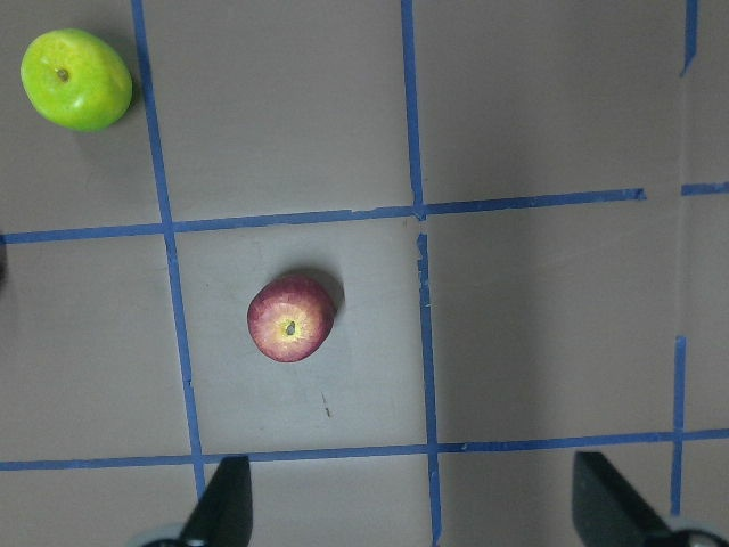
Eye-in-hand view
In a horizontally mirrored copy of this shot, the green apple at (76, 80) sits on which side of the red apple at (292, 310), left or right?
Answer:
right
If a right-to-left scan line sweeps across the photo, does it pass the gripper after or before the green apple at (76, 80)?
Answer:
before
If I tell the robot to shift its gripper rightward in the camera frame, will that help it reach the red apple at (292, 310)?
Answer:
no
